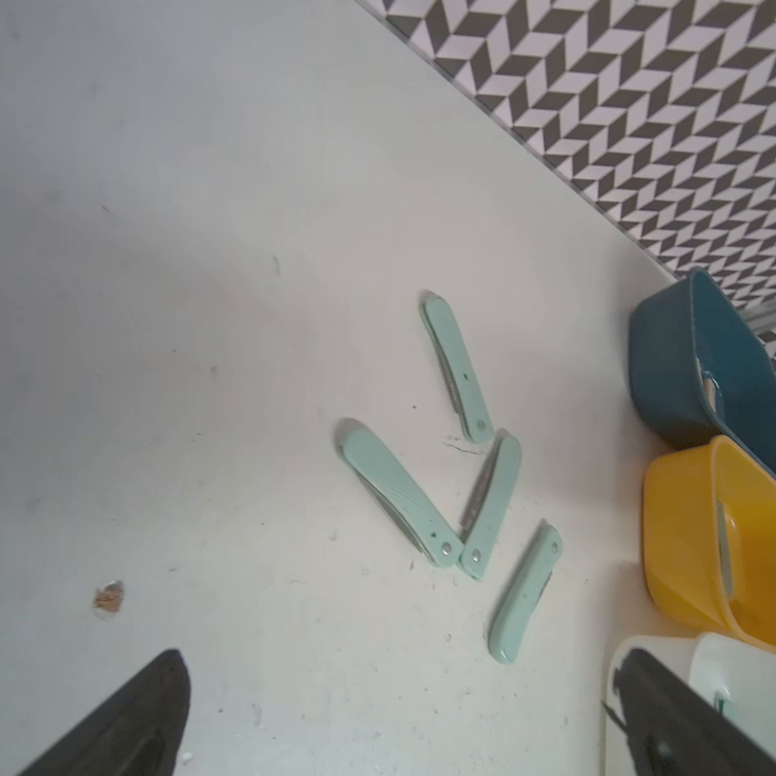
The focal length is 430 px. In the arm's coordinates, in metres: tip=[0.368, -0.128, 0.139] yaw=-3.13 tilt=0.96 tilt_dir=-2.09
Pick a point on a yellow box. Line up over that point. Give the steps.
Yellow box: pixel (724, 599)
Where the gripper would land: (220, 615)
Offset right in the picture: about 0.372 m
Offset up in the picture: about -0.003 m
Picture right, in the arm's axes = (cos(yaw), sin(yaw)) = (cos(-3.13), sin(-3.13)) = (-1.000, -0.012)
Picture up, in the arm's axes = (-sin(yaw), cos(yaw)) = (0.012, -1.000)
Move = offset right * picture right + offset up * picture up = 0.372 * (-1.000, -0.012) + (-0.003) * (0.012, -1.000) = (-0.372, -0.001) m
New position = tip + move = (0.368, -0.128) + (-0.372, -0.001) = (-0.004, -0.129) m
Distance to move = sqrt((-0.372)^2 + (-0.001)^2) = 0.372 m
Already lined up (within 0.02 m)? 0.372 >= 0.02, so no
